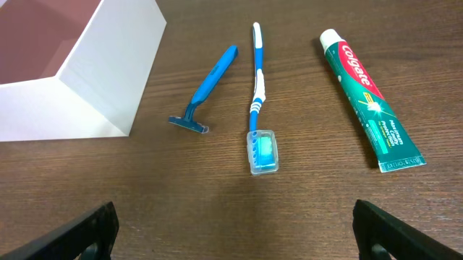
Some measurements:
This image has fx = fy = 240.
For someone standing in front of the camera and facing it, is the toothpaste tube to their right or left? -> left
Where, left or right, would the toothpaste tube be in a top-bottom flipped copy of the picture? -> right
